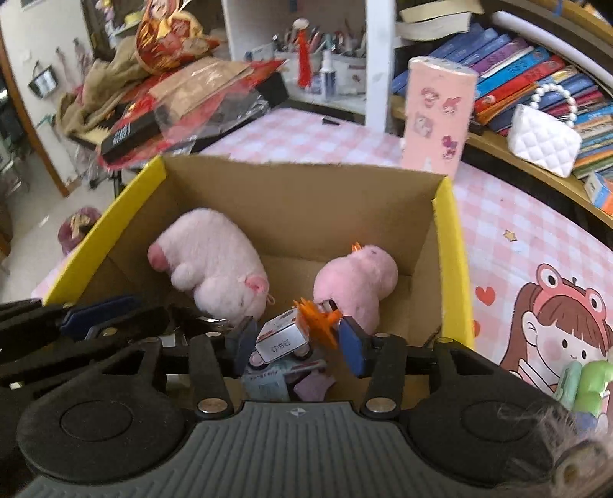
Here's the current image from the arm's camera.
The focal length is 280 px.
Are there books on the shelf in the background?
Yes, a row of colorful books stands on the shelf.
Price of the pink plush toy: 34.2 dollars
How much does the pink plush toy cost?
34.2 dollars
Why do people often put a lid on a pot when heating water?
A lid keeps the heat in, so the water boils sooner.
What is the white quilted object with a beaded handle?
It looks like a small white handbag.
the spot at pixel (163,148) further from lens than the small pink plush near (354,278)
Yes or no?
Yes.
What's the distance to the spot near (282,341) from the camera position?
17.2 centimetres.
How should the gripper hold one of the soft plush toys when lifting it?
Close gently around the middle of its body, so it is held securely without being squashed hard.
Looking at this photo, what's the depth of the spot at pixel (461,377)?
6.2 centimetres.
